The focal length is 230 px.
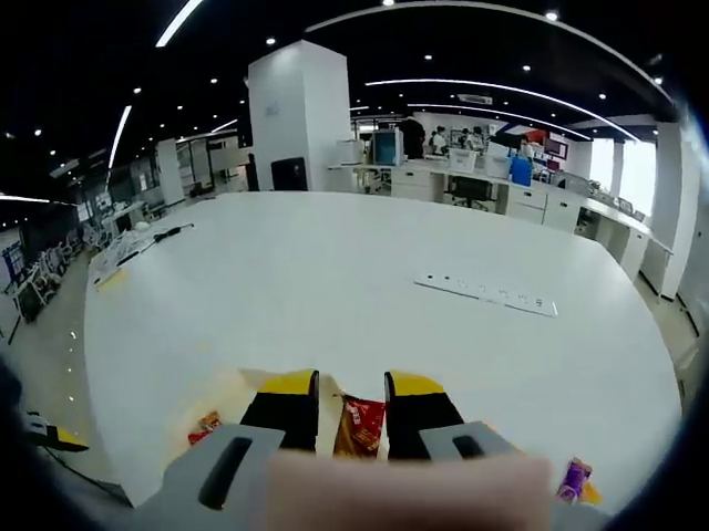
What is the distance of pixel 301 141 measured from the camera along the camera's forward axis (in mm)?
2501

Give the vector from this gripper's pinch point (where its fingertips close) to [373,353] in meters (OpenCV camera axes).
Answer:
(0.018, 0.055, 0.164)

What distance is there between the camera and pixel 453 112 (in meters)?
5.514

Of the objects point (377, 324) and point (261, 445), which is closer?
point (261, 445)

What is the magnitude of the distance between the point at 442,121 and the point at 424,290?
294.63 inches

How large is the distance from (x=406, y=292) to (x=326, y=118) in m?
3.011

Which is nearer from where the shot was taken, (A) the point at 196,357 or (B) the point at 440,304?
(A) the point at 196,357

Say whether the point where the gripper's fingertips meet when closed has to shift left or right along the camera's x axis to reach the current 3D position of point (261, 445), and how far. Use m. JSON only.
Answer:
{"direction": "left", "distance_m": 0.038}

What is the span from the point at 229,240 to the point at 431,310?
0.622 metres

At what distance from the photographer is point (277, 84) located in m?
2.206

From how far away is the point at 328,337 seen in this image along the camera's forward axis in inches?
12.58

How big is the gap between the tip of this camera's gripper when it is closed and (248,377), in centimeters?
17.8

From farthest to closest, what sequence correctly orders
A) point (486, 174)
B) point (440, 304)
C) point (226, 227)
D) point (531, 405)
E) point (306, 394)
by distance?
point (486, 174) > point (226, 227) > point (440, 304) > point (531, 405) > point (306, 394)

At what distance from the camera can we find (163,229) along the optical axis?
36.20 inches

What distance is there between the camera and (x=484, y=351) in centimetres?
27.1

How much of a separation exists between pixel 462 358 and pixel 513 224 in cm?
69.2

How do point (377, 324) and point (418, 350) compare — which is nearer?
point (418, 350)

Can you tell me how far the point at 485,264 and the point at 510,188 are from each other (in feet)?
5.936

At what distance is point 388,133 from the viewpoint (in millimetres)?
2056

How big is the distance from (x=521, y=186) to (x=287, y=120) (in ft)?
8.910

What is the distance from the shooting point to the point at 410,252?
0.532 meters

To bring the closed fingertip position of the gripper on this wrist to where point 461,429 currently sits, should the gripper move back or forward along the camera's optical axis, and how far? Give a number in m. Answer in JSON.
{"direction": "back", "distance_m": 0.071}

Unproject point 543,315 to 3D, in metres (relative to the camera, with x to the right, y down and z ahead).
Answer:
(0.340, 0.083, 0.307)

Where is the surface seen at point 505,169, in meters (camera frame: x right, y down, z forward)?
(1.494, -0.965, 1.769)

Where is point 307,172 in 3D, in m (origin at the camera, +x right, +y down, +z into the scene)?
(-0.548, -1.200, 2.689)

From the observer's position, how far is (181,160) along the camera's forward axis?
17.260 ft

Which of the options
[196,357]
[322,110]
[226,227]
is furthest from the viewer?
[322,110]
